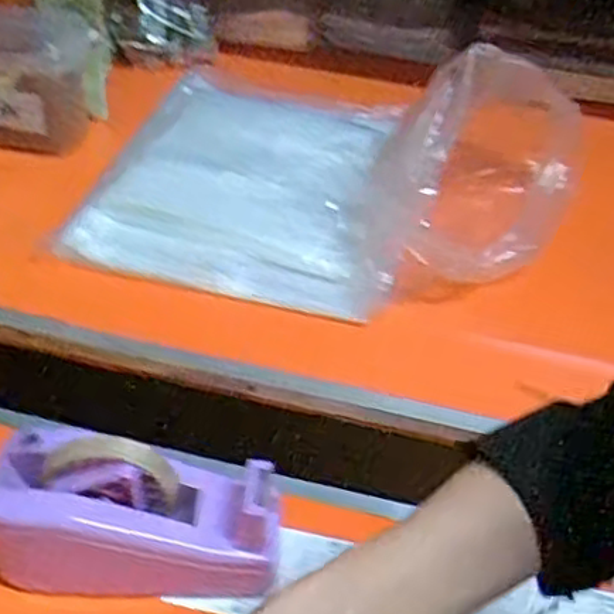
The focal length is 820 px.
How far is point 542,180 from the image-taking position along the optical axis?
796mm

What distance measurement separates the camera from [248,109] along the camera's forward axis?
834 mm

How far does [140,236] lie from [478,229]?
0.34 metres

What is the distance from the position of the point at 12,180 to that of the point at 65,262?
185 mm

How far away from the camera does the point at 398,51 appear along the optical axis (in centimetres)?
103.7

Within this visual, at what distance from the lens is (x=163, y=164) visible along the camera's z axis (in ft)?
2.52

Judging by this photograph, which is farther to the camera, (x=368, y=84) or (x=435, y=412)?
(x=368, y=84)

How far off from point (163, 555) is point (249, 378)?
142 millimetres

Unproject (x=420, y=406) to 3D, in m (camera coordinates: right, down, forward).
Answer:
(0.083, 0.073, 0.596)

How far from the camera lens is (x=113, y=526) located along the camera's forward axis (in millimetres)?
535

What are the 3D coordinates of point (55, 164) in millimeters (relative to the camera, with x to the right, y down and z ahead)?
(-249, -141, 813)

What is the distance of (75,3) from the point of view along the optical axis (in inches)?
31.02

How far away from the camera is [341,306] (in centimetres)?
67.0

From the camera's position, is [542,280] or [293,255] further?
[542,280]

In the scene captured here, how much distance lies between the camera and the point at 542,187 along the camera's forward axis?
80.1 centimetres

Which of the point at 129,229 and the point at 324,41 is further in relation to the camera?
the point at 324,41

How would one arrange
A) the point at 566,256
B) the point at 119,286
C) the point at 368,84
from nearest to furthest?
1. the point at 119,286
2. the point at 566,256
3. the point at 368,84

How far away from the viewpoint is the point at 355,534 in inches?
24.49

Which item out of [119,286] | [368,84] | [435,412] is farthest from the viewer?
[368,84]

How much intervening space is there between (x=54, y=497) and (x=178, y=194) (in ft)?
1.03

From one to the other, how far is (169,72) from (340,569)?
2.465 feet

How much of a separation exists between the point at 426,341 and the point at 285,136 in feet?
0.91

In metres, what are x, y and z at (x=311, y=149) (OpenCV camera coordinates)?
(0.005, -0.152, 0.798)
